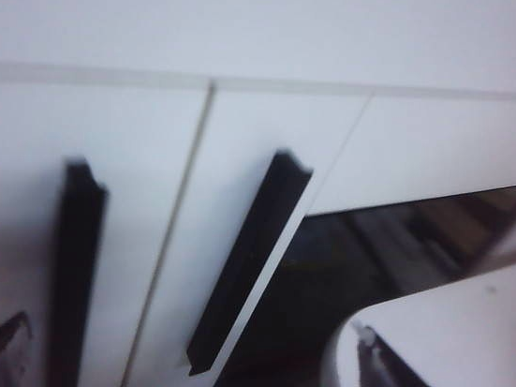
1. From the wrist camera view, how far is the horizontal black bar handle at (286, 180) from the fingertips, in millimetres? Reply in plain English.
The horizontal black bar handle at (286, 180) lies roughly 83 millimetres from the fingertips.
